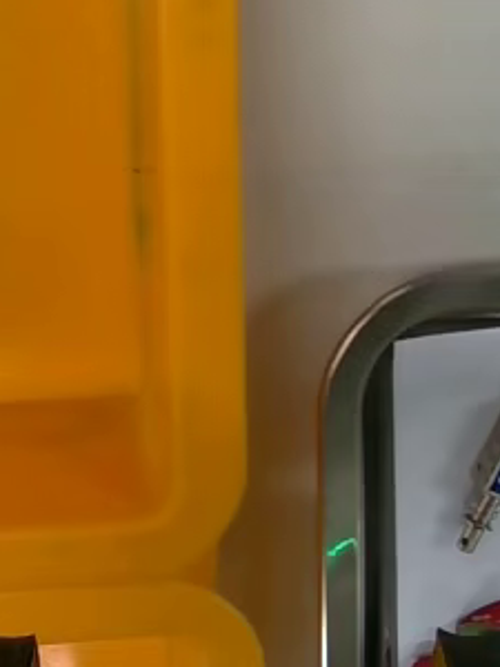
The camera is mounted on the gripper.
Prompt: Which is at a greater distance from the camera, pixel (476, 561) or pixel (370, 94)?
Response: Pixel (476, 561)

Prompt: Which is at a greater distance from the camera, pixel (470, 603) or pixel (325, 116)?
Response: Pixel (470, 603)

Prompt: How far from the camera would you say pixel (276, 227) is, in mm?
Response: Around 252 mm

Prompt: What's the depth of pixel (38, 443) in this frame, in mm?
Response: Around 238 mm

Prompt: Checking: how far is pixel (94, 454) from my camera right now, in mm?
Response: Around 232 mm

